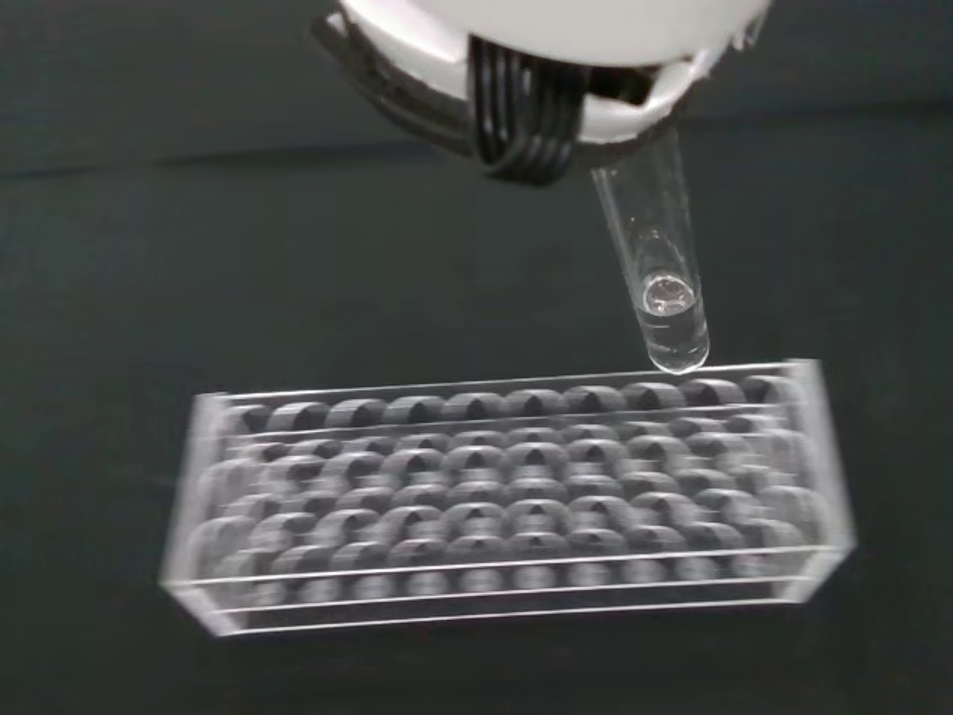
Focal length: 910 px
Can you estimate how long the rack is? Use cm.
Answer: 31.7 centimeters
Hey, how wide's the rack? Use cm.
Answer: 11.7 centimeters
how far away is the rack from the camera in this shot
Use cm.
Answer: 43.1 centimeters
